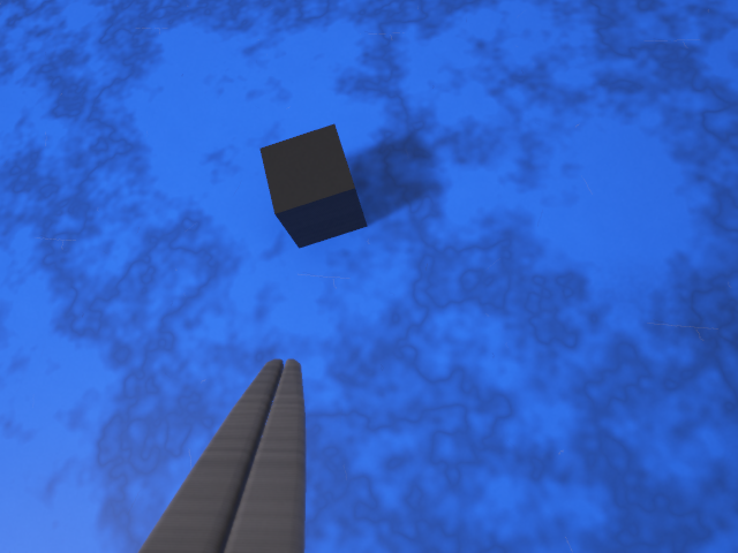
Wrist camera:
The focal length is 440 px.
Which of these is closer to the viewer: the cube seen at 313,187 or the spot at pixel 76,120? cube seen at 313,187
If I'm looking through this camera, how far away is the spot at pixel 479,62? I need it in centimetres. 25.3
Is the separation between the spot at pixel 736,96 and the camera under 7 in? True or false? False.
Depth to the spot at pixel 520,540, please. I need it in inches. 6.7
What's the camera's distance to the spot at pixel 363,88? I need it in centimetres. 25.9
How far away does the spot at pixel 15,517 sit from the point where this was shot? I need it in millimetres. 201
